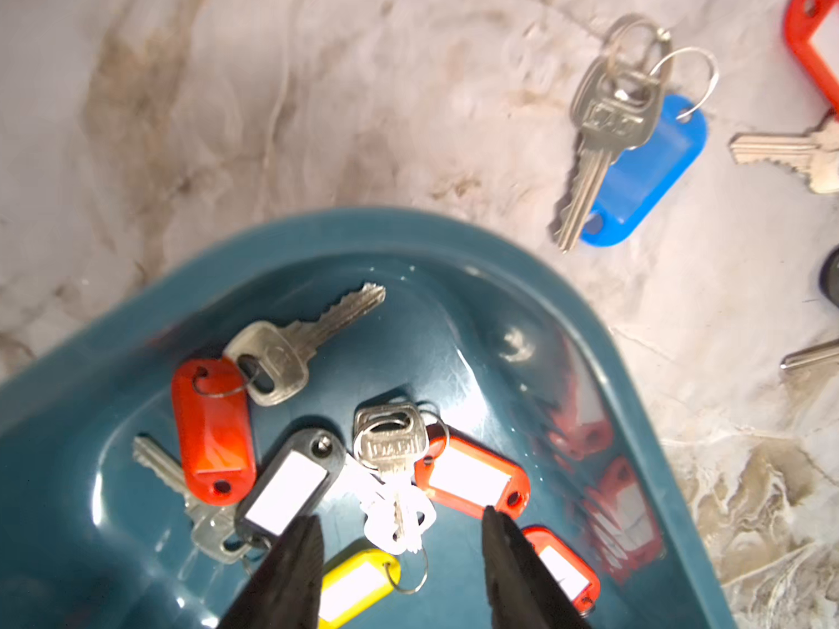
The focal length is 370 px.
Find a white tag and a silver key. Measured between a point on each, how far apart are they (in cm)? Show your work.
White tag: at (297, 477), depth ≈ 12.1 cm
Silver key: at (283, 350), depth ≈ 11.5 cm
Difference across the image ≈ 3.9 cm
Depth difference = 12.1 - 11.5 = 0.6 cm
Straight-line distance = sqrt(difference across the image^2 + depth difference^2) = sqrt(3.9^2 + 0.6^2) = 3.9 cm
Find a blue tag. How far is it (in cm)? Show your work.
Location: (646, 171)
Edges: (619, 157), (665, 193)
Apparent size = sqrt((665 - 619)^2 + (193 - 157)^2) = 58 px
Actual size ≈ 1.8 cm
Distance = focal length * actual size / apparent size = 370 * 1.8 / 58 = 11.5 cm
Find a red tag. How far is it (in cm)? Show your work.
Location: (212, 419)
Edges: (204, 359), (224, 504)
Apparent size = sqrt((224 - 204)^2 + (504 - 359)^2) = 146 px
Actual size ≈ 4.5 cm
Distance = focal length * actual size / apparent size = 370 * 4.5 / 146 = 11.4 cm
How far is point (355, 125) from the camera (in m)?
0.10
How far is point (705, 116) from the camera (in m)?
0.12
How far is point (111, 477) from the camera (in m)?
0.12
